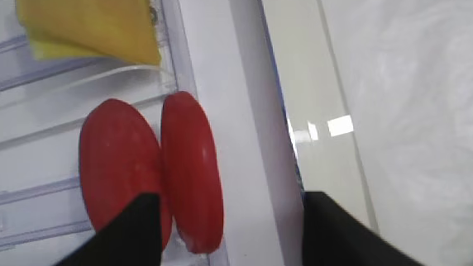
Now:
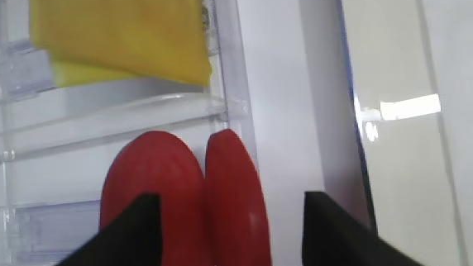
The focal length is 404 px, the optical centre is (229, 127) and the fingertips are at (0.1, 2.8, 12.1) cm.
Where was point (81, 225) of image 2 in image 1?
[44, 207]
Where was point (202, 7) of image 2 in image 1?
[149, 7]
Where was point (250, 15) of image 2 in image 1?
[191, 11]
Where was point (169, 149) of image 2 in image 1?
[128, 116]
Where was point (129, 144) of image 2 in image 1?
[94, 111]
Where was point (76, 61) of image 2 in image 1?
[51, 38]
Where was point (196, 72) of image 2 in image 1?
[147, 54]
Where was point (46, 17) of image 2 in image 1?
out of view
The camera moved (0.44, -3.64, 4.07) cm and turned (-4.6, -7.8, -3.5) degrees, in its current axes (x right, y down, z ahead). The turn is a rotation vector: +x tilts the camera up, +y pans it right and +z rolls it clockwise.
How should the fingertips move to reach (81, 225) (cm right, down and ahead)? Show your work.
In image 1: (44, 207)
Lens distortion: small
With the camera's turn undone = (44, 207) rotated by (4.6, 7.8, 3.5) degrees = (105, 161)
Shift in y = 161 - 225 = -64 px
Pixels from centre = 161 - 127 = 34 px
Depth = (focal length * move down - pixels from centre * move ahead) / shift = (404 * (-3.64) - 34 * 4.07) / (-64) = (-1470.56 - 138.38) / (-64) = -1608.94 / (-64) = 25.1 cm
Right of the camera = (x - centre x) * depth / focal length = (81 - 229) * 25.1 / 404 = -9.2 cm
Down from the camera = (y - centre y) * depth / focal length = (225 - 127) * 25.1 / 404 = 6.1 cm
From the fingertips = (right, down, depth) - fingertips = (-9.2, 6.1, 25.1) - (0.1, 2.8, 12.1) = (-9.3, 3.3, 13.0) cm
Would closing now pinch that exact spot? no
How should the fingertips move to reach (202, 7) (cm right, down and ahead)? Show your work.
In image 1: (149, 7)
Lens distortion: small
With the camera's turn undone = (149, 7) rotated by (4.6, 7.8, 3.5) degrees = (212, -30)
Shift in y = -30 - 7 = -37 px
Pixels from centre = -30 - 127 = -157 px
Depth = (focal length * move down - pixels from centre * move ahead) / shift = (404 * (-3.64) - (-157) * 4.07) / (-37) = (-1470.56 - (-638.99)) / (-37) = -831.57 / (-37) = 22.5 cm
Right of the camera = (x - centre x) * depth / focal length = (202 - 229) * 22.5 / 404 = -1.5 cm
Down from the camera = (y - centre y) * depth / focal length = (7 - 127) * 22.5 / 404 = -6.7 cm
From the fingertips = (right, down, depth) - fingertips = (-1.5, -6.7, 22.5) - (0.1, 2.8, 12.1) = (-1.6, -9.5, 10.4) cm
Would closing now pinch that exact spot? no
